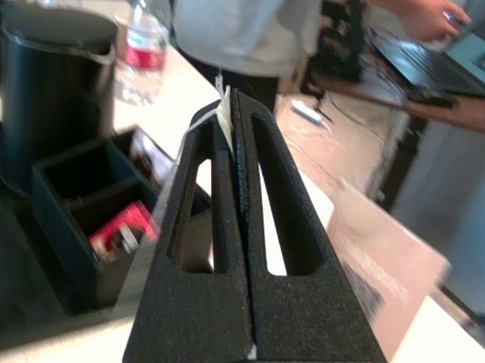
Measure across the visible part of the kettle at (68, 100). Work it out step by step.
Real span ≈ 11.9 cm
Opposite edges: (1, 97), (113, 102)
Apparent span = √((113 − 1)² + (102 − 97)²) = 112 px
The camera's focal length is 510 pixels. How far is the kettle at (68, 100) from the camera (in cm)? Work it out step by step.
Distance = focal length × real span / apparent span = 510 × 11.9 / 112 = 54.2 cm
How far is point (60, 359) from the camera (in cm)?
40.6
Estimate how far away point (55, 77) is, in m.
0.509
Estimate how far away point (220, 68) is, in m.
1.122
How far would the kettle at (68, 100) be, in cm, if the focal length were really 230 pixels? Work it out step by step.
Distance = focal length × real span / apparent span = 230 × 11.9 / 112 = 24.4 cm
